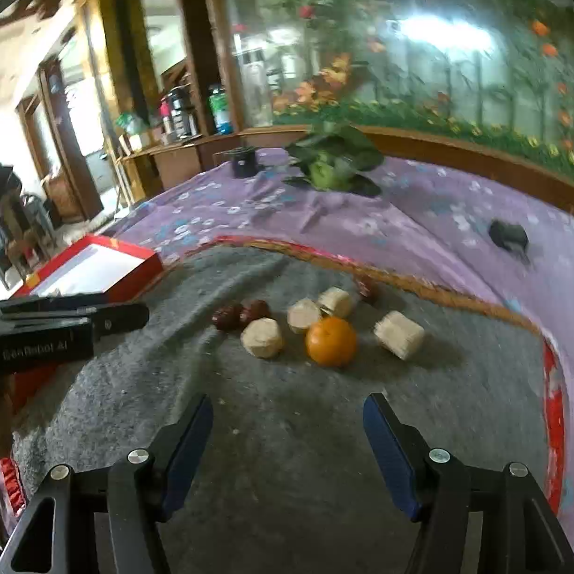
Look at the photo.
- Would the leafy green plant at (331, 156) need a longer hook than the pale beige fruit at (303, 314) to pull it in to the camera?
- yes
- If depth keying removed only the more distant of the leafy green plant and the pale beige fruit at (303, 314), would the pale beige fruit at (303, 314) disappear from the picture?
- no
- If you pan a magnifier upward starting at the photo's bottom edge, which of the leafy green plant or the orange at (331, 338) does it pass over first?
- the orange
